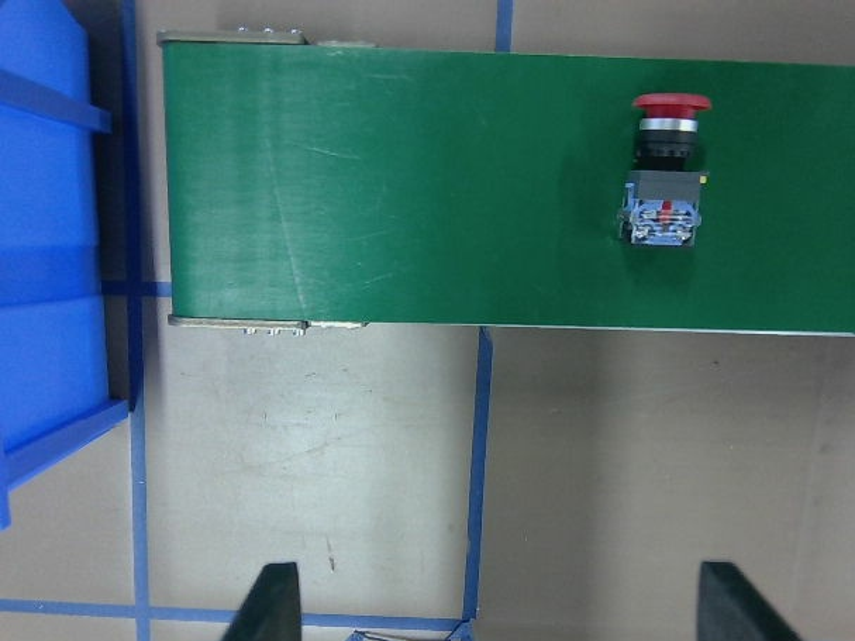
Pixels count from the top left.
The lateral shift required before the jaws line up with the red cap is nine centimetres right.
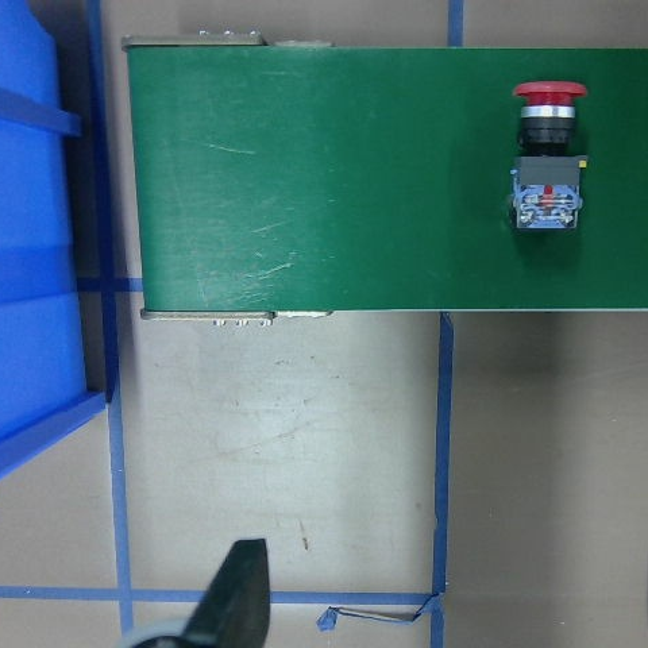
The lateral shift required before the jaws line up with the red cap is five centimetres right.
